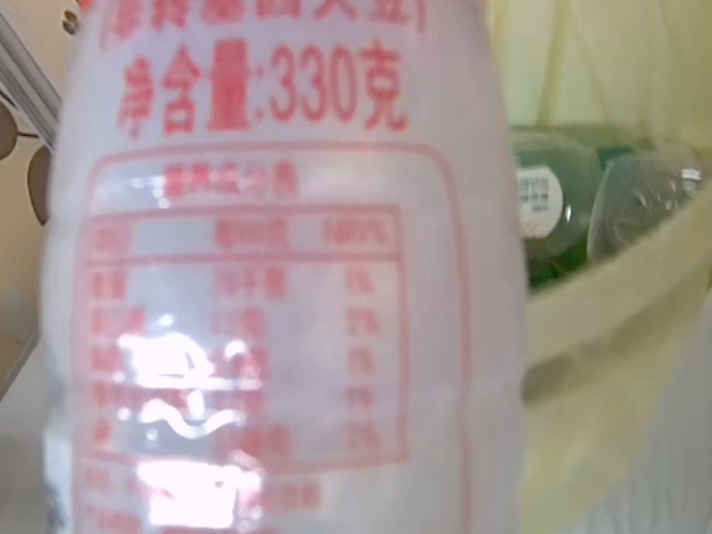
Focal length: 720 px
* **the surface at x=101, y=128 to the surface at x=181, y=48 straight line:** 10 mm
* **the surface at x=305, y=48 to the surface at x=214, y=383 straight line:** 28 mm
* **the surface at x=209, y=94 to the surface at x=595, y=183 straight line:** 323 mm
